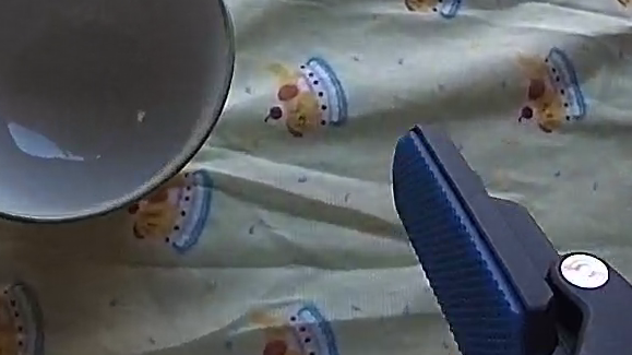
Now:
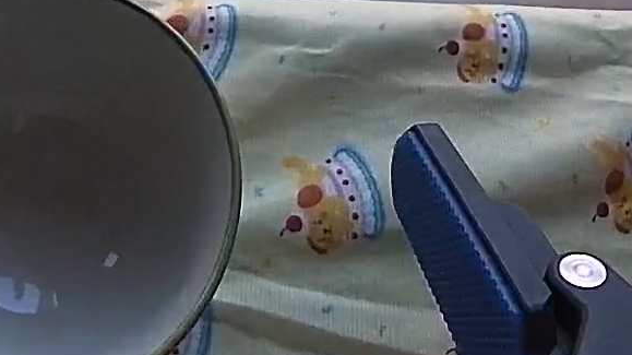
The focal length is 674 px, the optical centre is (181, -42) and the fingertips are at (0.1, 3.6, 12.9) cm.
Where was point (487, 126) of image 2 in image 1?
[430, 44]
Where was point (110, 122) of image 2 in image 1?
[139, 24]
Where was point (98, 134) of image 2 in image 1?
[130, 35]
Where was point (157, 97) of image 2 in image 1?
[175, 1]
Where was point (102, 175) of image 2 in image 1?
[131, 65]
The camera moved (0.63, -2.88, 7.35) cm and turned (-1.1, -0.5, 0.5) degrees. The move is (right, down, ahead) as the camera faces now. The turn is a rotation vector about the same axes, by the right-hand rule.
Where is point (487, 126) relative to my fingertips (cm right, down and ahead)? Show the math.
In image 1: (430, 44)
Lens distortion: too large to triangulate
Depth by eye ≈ 22.6 cm
Right of the camera ≈ 11.3 cm
Down from the camera ≈ 6.2 cm
From the fingertips = (right, down, depth) - fingertips = (11.3, 6.2, 22.6) - (0.1, 3.6, 12.9) = (11.2, 2.6, 9.7) cm
If I closed now, would that point be between the fingertips? no
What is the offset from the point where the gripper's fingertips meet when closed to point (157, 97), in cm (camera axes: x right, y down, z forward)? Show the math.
In image 1: (175, 1)
Lens distortion: small
Corrected for the turn = (175, 1) rotated by (1.1, 0.5, -0.5) degrees = (181, -12)
Parallax in y = -12 - 97 = -109 px
Pixels from centre = -12 - (-42) = 30 px
Depth = (focal length · move down - pixels from centre · move ahead) / parallax = (674 · (-2.88) - 30 · 7.35) / (-109) = (-1941.12 - 220.5) / (-109) = -2161.62 / (-109) = 19.8 cm
Right of the camera = (x - centre x) · depth / focal length = (157 - 181) · 19.8 / 674 = -0.7 cm
Down from the camera = (y - centre y) · depth / focal length = (97 - (-42)) · 19.8 / 674 = 4.1 cm
From the fingertips = (right, down, depth) - fingertips = (-0.7, 4.1, 19.8) - (0.1, 3.6, 12.9) = (-0.8, 0.5, 6.9) cm
If I closed now, would that point be between the fingertips? no
